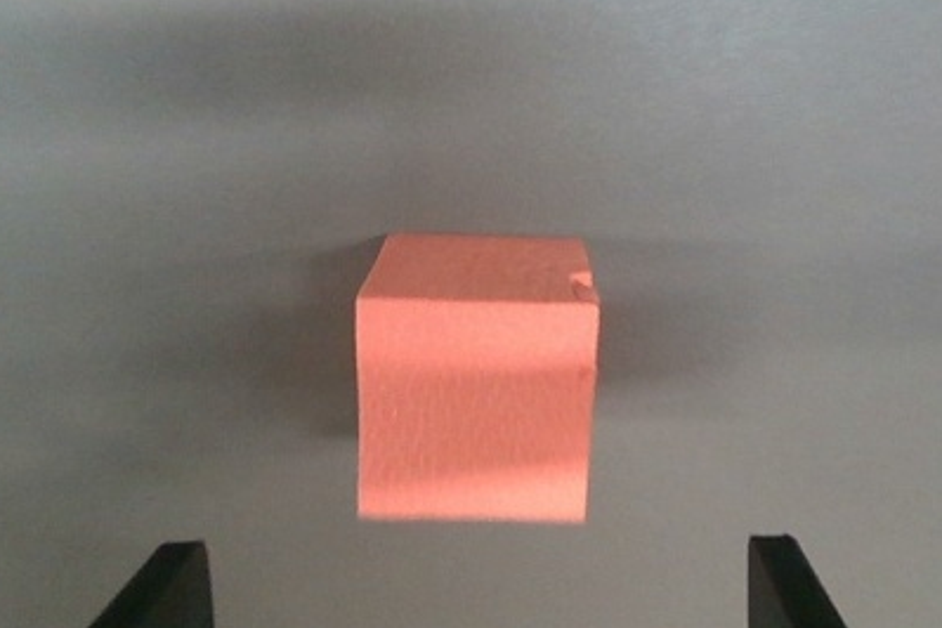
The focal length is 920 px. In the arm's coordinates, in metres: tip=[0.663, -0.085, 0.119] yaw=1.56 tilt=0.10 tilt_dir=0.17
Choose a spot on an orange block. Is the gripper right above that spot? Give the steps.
Orange block: pixel (482, 388)
Going straight down, the gripper lands at: (490, 404)
Error right in the image ≈ -0.002 m
Error up in the image ≈ 0.004 m
Image right, in the arm's axes = (cos(yaw), sin(yaw)) = (cos(1.56), sin(1.56)) = (0.011, 1.000)
Image up, in the arm's axes = (-sin(yaw), cos(yaw)) = (-1.000, 0.011)
Move = error right · image right + error up · image up = -0.002 · (0.011, 1.000) + 0.004 · (-1.000, 0.011) = (-0.004, -0.002) m
New position = tip + move = (0.663, -0.085) + (-0.004, -0.002) = (0.659, -0.087) m
Distance to move = √((-0.004)² + (-0.002)²) = 0.004 m
Lined up (within 0.02 m)? 0.004 < 0.02, so yes
